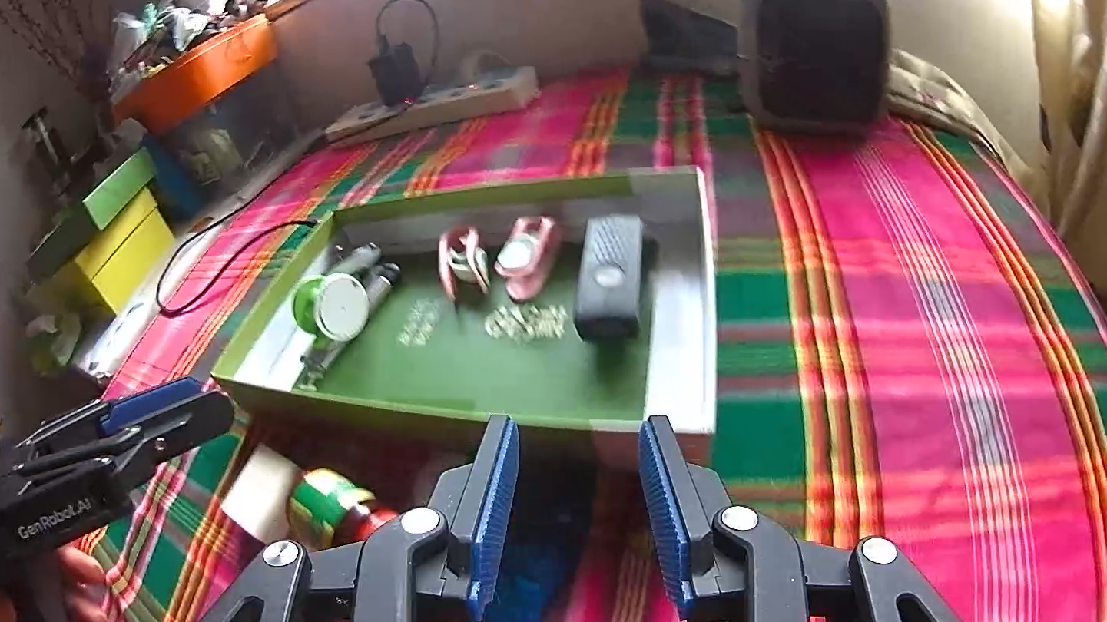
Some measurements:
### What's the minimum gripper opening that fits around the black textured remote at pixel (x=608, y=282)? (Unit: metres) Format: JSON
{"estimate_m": 0.028}

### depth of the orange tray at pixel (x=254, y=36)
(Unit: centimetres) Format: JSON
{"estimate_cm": 46.1}

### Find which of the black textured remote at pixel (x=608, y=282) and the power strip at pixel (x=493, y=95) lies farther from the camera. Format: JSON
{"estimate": "power strip"}

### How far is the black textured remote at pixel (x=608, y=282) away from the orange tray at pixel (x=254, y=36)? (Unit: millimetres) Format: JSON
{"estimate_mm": 642}

